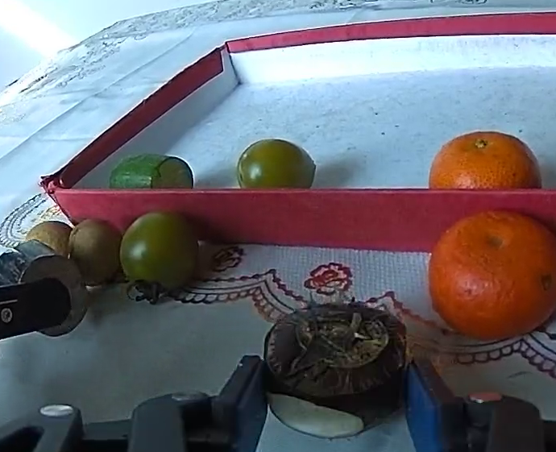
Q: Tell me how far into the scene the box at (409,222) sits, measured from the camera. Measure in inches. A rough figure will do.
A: Roughly 8 inches from the viewpoint.
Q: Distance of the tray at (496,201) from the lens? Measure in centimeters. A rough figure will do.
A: 19 centimeters, roughly.
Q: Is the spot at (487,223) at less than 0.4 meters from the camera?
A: yes
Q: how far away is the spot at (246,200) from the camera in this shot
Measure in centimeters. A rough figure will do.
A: It's about 24 centimeters away.
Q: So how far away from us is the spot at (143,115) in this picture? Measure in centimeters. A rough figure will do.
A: Its depth is about 37 centimeters.
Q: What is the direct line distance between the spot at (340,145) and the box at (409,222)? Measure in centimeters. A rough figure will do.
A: Approximately 11 centimeters.
